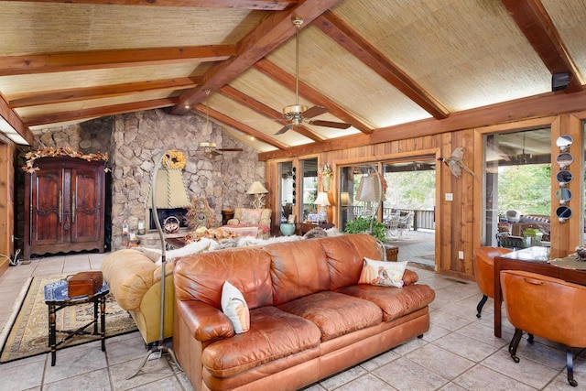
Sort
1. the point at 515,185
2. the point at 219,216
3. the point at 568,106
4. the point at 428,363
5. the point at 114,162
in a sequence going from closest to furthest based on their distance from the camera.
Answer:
1. the point at 428,363
2. the point at 568,106
3. the point at 515,185
4. the point at 114,162
5. the point at 219,216

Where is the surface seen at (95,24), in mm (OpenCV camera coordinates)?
(-1879, -1631, 2979)

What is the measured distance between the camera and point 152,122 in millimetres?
7535

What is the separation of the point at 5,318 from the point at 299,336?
3303 millimetres

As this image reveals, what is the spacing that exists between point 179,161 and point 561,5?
23.8ft

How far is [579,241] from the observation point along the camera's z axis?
3.75 metres

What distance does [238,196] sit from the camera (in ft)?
30.5

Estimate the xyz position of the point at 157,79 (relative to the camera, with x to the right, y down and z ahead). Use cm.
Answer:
(-226, -193, 520)

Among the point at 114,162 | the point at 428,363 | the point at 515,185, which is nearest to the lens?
the point at 428,363

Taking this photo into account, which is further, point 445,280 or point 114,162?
point 114,162

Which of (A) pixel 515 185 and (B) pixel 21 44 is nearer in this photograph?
(B) pixel 21 44

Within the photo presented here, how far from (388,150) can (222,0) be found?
4089 mm

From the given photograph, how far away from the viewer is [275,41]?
3941 millimetres

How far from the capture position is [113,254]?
306 centimetres

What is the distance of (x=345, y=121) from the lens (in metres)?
5.91

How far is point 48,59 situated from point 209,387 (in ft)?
11.8

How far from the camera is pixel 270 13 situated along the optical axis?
3.57 metres

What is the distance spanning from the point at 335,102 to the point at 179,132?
431cm

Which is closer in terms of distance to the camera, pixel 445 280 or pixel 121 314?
pixel 121 314

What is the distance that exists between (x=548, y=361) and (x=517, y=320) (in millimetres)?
433

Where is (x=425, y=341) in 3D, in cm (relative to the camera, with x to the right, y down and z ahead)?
(122, 134, 288)

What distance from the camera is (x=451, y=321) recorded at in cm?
330

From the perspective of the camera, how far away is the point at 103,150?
7418mm
